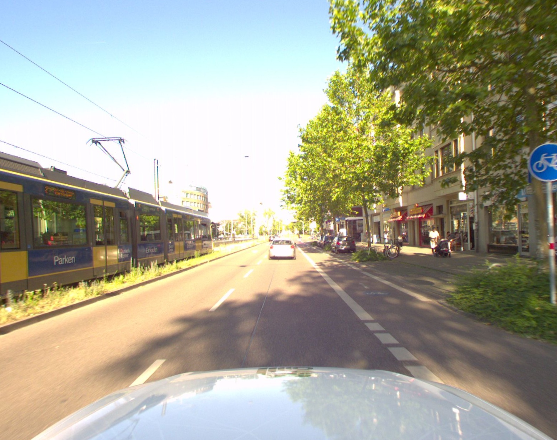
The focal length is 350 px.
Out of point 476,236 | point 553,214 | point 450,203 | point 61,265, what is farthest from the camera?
point 450,203

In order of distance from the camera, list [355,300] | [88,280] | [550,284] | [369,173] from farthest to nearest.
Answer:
[369,173] > [88,280] > [355,300] > [550,284]

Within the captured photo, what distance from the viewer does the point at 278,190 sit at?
34.4 meters

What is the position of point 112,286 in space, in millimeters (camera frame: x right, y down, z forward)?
(-4930, 1975, 10232)

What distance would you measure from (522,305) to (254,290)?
6524 millimetres

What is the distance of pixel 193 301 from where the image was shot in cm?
860

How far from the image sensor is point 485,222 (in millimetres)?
19140

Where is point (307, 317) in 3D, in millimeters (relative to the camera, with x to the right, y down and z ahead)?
(571, 1877, 6628)

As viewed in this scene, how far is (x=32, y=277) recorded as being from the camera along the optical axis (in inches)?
315

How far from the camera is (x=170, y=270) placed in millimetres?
14762

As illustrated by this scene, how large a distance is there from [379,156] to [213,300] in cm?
1233

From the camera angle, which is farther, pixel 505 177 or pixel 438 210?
pixel 438 210

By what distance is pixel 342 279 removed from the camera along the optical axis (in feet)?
40.9

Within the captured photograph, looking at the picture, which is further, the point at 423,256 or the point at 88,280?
the point at 423,256

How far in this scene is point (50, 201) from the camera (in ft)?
29.0

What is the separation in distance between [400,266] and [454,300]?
967cm

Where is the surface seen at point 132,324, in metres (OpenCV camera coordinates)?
(-2.66, 1.89, 6.25)

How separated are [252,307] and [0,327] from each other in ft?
14.6

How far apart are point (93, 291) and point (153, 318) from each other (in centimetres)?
284

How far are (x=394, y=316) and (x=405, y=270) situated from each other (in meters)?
9.00

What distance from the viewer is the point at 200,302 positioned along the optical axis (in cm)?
839

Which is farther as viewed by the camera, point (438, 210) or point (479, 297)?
point (438, 210)

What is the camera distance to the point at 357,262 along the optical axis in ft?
66.9
